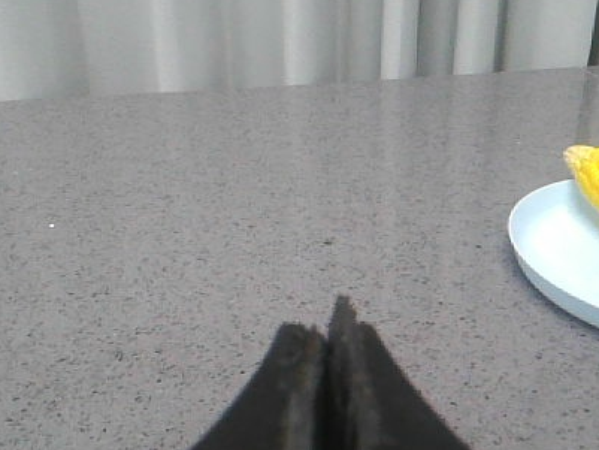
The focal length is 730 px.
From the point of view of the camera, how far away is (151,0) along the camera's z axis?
720 millimetres

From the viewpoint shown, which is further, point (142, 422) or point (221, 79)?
point (221, 79)

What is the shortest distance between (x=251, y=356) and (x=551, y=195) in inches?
9.50

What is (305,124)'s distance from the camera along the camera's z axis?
0.669 m

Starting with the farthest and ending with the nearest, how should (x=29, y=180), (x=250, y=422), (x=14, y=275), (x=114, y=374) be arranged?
1. (x=29, y=180)
2. (x=14, y=275)
3. (x=114, y=374)
4. (x=250, y=422)

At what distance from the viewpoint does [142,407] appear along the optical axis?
0.349m

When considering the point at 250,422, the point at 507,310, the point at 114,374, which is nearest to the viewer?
the point at 250,422

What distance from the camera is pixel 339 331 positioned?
0.117 m

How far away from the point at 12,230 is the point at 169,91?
29.8cm

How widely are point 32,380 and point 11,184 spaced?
0.245m

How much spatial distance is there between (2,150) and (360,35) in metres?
0.377

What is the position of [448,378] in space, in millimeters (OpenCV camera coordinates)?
(73, 75, 358)

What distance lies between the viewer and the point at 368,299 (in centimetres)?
42.0

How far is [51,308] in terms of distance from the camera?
1.385 feet

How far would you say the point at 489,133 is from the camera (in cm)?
64.0

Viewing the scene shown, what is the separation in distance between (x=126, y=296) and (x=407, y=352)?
6.54 inches

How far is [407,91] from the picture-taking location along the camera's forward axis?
751 mm

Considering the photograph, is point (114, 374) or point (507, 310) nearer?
point (114, 374)

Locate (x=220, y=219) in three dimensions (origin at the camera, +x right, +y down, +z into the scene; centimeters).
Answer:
(-5.5, -0.4, 51.1)

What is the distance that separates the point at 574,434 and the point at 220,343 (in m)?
0.178

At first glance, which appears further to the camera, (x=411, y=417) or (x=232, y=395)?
(x=232, y=395)

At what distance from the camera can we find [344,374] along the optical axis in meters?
0.103

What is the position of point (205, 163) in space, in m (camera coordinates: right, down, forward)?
(-0.076, -0.050, 0.595)
